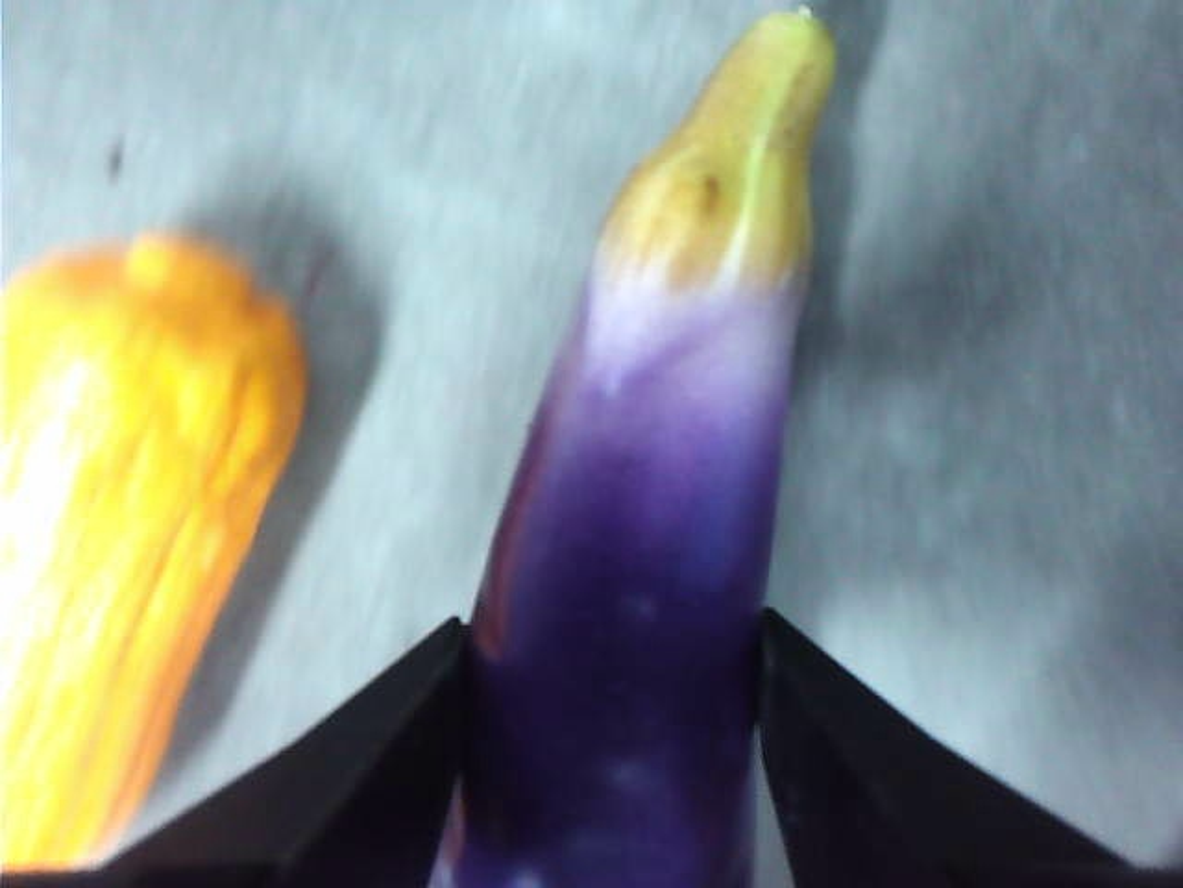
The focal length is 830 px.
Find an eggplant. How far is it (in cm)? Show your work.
Position in the image: (649, 555)
Endpoints: (527, 438), (779, 465)
Size in pixels = √((779 − 527)² + (465 − 438)²) = 253 px
Actual size ≈ 3.2 cm
Distance from the camera = focal length × actual size ÷ size in pixels = 830 × 3.2 ÷ 253 = 10.5 cm
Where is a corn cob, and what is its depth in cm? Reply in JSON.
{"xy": [130, 517], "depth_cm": 12.3}
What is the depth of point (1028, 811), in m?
0.072
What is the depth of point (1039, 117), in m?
0.116
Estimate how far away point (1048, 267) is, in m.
0.120
